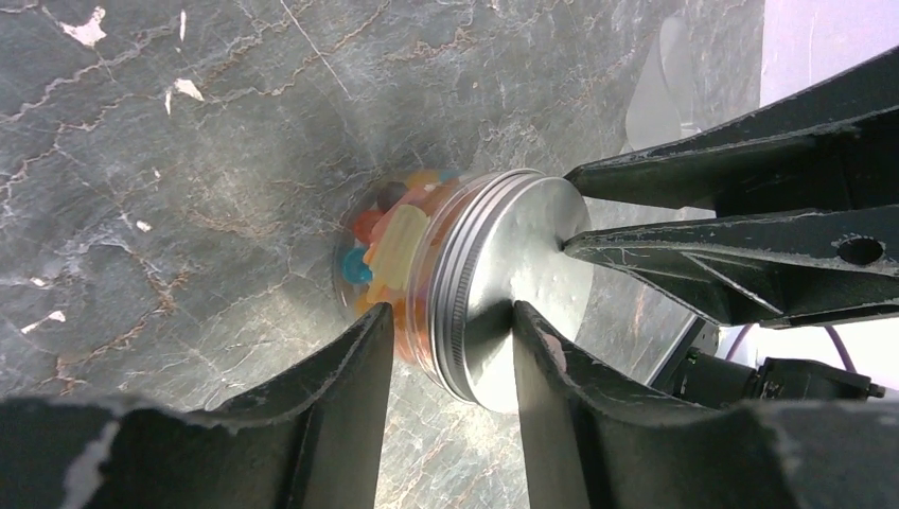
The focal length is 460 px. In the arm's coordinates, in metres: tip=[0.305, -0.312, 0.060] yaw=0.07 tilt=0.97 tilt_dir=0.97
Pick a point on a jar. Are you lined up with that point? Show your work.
Jar: pixel (350, 241)
Where the gripper would land, going straight down: (450, 313)
Offset right in the image ~ -0.005 m
Offset up in the image ~ 0.019 m
Image right, in the arm's axes = (cos(yaw), sin(yaw)) = (cos(0.07), sin(0.07)) = (0.998, 0.070)
Image up, in the arm's axes = (-sin(yaw), cos(yaw)) = (-0.070, 0.998)
Move = offset right * image right + offset up * image up = -0.005 * (0.998, 0.070) + 0.019 * (-0.070, 0.998) = (-0.006, 0.019) m
Target = tip + move = (0.305, -0.312) + (-0.006, 0.019) = (0.299, -0.293) m
Distance to move = sqrt((-0.006)**2 + 0.019**2) = 0.01992 m
Lined up (within 0.02 m)? 0.01992 < 0.02, so yes
